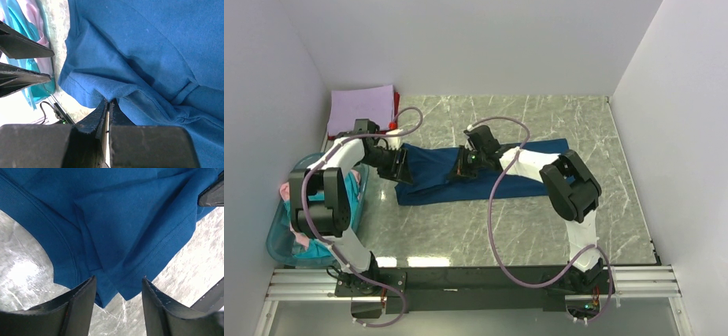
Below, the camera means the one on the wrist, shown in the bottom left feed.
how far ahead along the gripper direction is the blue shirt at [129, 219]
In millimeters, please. 67 millimeters
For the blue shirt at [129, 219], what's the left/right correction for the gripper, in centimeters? right 1.0 centimeters
